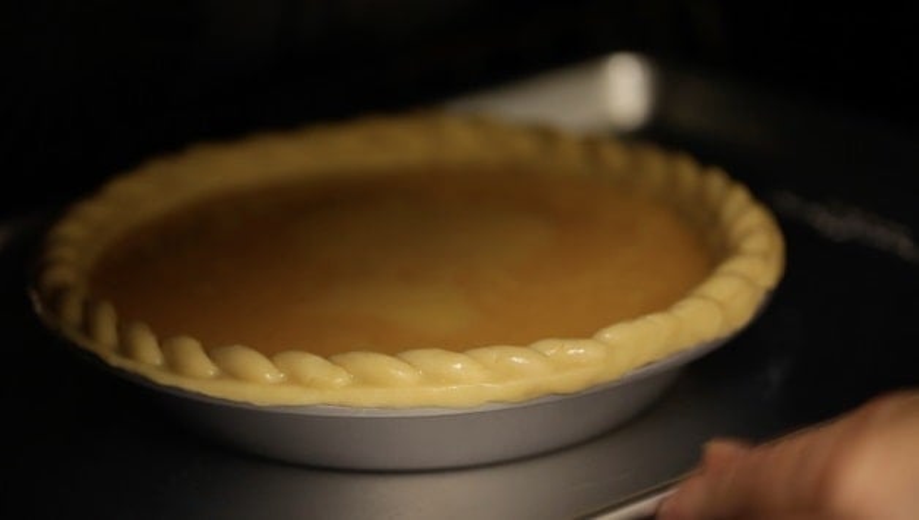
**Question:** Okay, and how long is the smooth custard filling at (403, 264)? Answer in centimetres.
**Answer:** approx. 21.0 centimetres

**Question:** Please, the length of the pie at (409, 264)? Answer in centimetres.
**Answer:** approx. 25.3 centimetres

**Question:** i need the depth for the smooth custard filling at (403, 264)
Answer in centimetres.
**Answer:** approx. 70.8 centimetres

